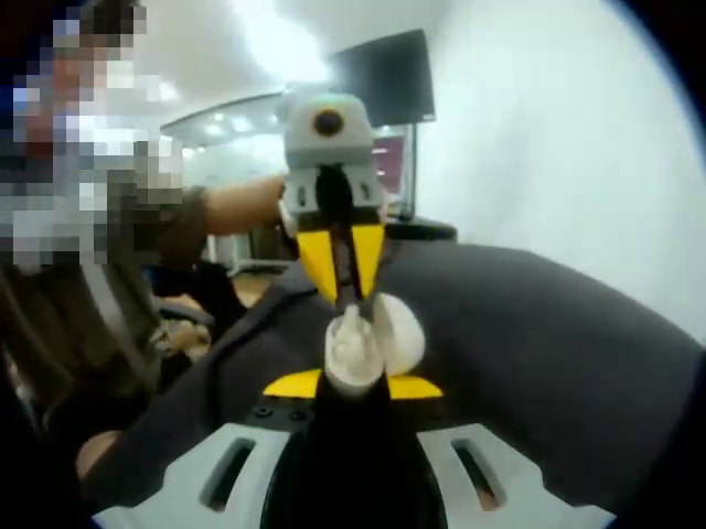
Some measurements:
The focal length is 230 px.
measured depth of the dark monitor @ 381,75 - 22.7 in
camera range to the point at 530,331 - 7.0 in
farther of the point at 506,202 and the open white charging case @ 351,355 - the point at 506,202
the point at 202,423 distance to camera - 3.3 in
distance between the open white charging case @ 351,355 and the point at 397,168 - 27.9 in
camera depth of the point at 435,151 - 62.1 in
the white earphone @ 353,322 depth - 4.7 in
